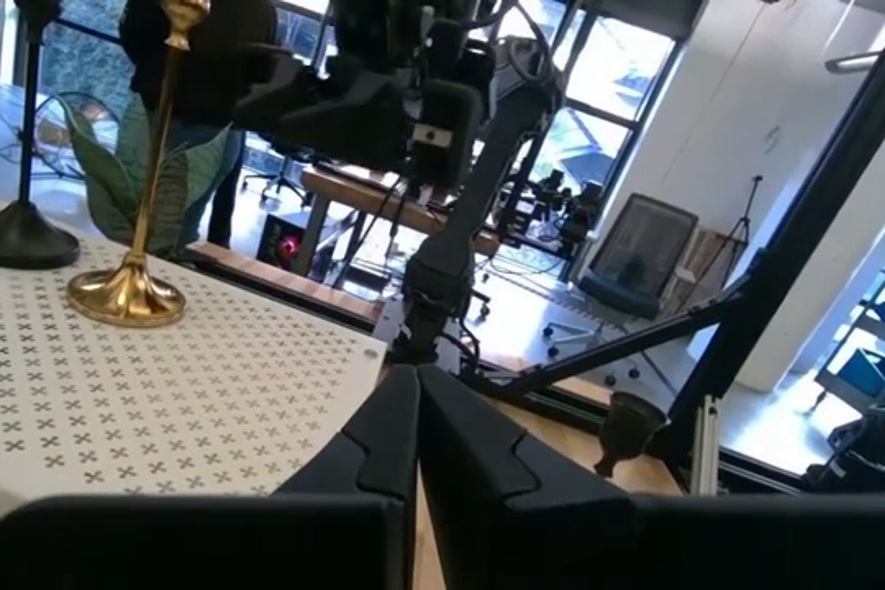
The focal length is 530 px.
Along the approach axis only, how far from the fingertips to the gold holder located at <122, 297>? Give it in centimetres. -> Along the tool axis, the gold holder located at <122, 297> sits beyond the tool tip by 19.7 cm.
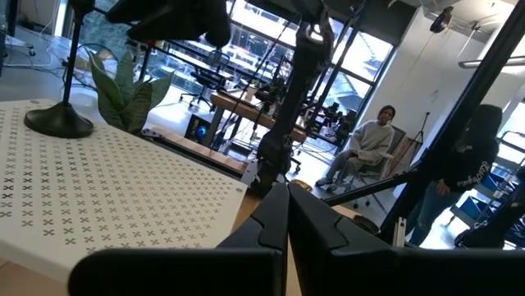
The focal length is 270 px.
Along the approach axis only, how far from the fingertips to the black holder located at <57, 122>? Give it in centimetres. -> Along the tool axis, the black holder located at <57, 122> sits beyond the tool tip by 20.5 cm.
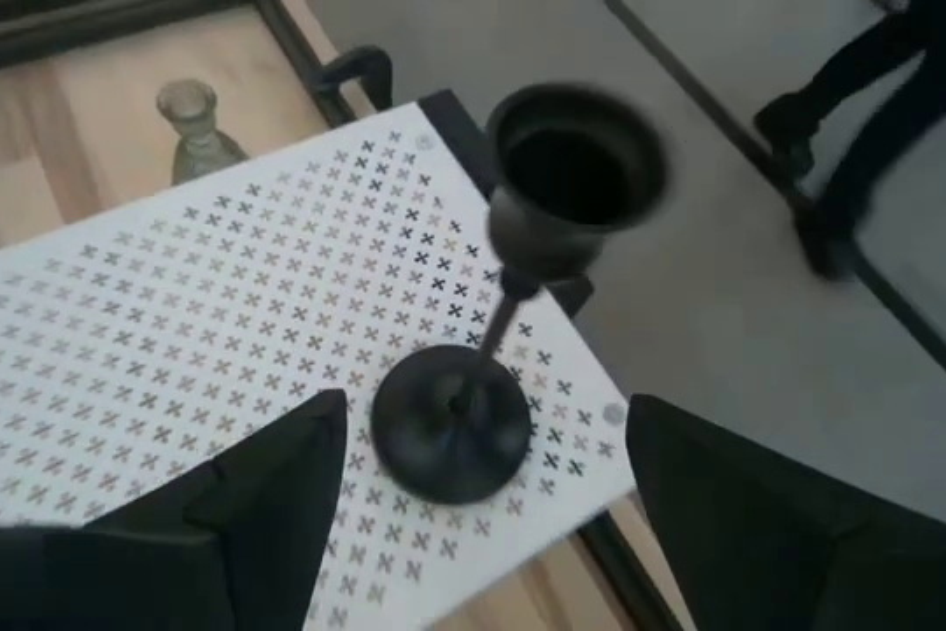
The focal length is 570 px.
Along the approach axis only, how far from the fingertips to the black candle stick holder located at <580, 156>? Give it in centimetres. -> Along the tool axis, the black candle stick holder located at <580, 156> sits beyond the tool tip by 0.9 cm.
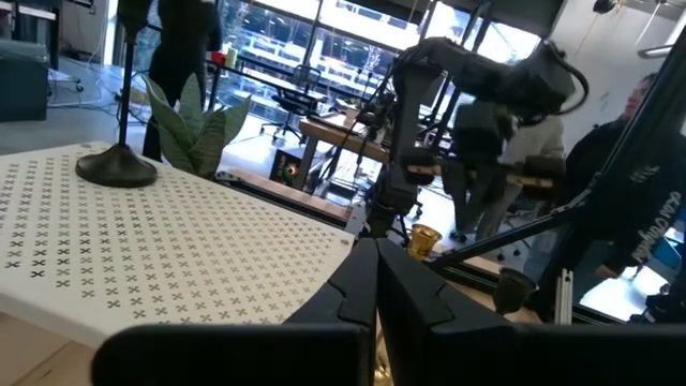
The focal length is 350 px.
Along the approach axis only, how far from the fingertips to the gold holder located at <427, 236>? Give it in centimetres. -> Along the tool axis, the gold holder located at <427, 236> sits beyond the tool tip by 23.4 cm.
